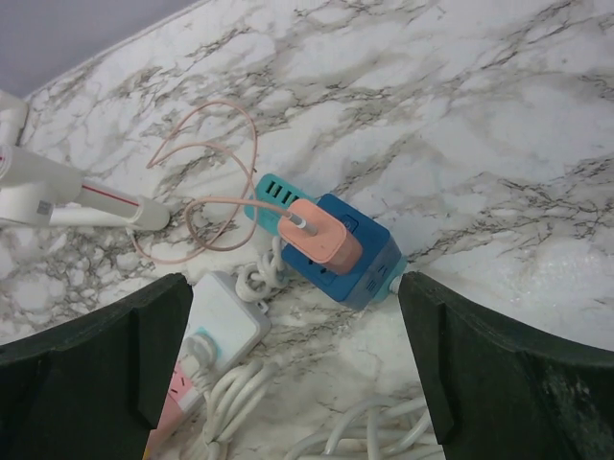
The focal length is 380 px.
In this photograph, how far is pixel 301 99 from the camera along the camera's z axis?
1.346 ft

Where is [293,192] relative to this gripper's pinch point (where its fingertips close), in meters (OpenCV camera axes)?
(-0.009, -0.057, 0.205)

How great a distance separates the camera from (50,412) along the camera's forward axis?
0.07 metres

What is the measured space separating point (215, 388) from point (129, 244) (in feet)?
0.88

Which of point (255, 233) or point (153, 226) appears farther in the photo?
point (153, 226)

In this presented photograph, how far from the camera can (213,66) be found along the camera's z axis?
477 mm

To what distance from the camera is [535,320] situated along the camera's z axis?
279mm

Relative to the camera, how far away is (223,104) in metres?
0.46

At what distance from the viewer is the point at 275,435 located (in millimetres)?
343

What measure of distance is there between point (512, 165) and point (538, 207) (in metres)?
0.04

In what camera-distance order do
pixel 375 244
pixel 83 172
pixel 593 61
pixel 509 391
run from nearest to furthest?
pixel 509 391
pixel 375 244
pixel 593 61
pixel 83 172

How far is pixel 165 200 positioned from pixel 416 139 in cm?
30.3

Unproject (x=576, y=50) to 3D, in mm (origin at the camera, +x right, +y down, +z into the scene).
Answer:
(219, -150, 307)

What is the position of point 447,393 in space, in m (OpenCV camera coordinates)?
(0.038, 0.044, 0.102)

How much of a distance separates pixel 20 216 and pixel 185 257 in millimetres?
166

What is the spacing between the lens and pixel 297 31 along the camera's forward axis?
43.2cm

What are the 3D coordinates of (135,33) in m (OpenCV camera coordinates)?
(-0.262, -0.300, 0.562)

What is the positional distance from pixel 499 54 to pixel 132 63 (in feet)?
1.60

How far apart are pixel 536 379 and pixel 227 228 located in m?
0.38

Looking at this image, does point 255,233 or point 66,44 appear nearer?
point 255,233

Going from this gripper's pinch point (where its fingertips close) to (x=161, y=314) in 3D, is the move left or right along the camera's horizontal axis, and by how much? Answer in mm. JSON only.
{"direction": "left", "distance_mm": 42}

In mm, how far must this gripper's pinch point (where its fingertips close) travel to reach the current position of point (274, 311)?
230

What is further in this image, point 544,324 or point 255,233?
point 255,233

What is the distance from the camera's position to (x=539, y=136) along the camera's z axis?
0.30 meters

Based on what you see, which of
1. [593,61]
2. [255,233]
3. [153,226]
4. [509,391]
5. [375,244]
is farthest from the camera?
[153,226]

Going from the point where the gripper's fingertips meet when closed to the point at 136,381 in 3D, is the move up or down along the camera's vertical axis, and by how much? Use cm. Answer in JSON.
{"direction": "down", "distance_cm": 2.2}

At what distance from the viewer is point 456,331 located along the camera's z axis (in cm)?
9.6
